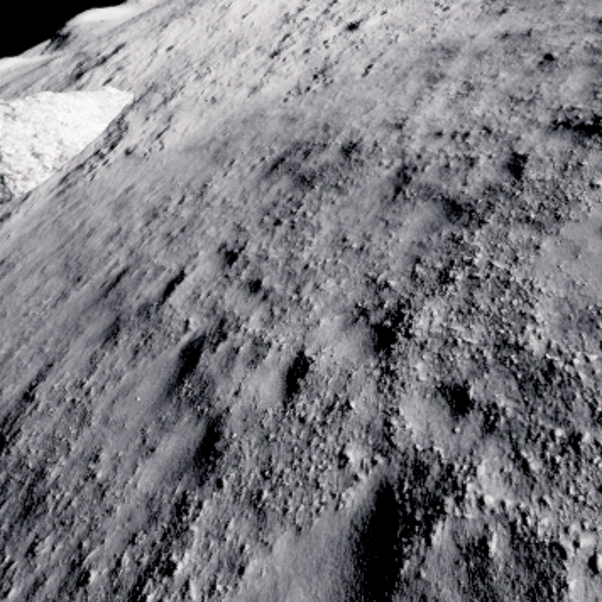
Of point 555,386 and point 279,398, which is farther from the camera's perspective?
point 279,398

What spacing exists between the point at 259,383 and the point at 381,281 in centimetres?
185

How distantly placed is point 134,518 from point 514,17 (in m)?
13.4

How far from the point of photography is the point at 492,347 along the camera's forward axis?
4.83 meters

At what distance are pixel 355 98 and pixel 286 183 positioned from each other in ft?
12.5

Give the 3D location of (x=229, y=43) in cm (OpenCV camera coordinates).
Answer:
(-310, -1169, 2422)

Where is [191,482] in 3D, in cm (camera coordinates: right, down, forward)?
(-101, 176, 573)

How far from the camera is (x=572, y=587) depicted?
3.15m

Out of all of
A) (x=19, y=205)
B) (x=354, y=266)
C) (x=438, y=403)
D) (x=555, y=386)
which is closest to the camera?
(x=555, y=386)

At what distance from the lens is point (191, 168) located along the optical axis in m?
14.2

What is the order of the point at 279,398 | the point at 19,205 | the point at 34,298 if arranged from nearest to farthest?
the point at 279,398 < the point at 34,298 < the point at 19,205

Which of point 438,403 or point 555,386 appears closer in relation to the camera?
point 555,386

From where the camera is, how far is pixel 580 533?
3.32 meters

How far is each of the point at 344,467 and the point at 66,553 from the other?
3101 millimetres

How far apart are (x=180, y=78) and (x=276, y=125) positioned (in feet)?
35.4

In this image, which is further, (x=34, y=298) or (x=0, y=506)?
(x=34, y=298)

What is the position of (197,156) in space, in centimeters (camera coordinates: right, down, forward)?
(-267, -393, 1478)

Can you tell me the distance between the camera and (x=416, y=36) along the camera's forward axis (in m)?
15.1

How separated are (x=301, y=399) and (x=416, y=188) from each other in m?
3.89

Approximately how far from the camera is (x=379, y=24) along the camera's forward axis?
59.7 feet

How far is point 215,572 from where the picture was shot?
4.77m

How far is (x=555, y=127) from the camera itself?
7.16 metres

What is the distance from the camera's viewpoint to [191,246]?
34.2 feet
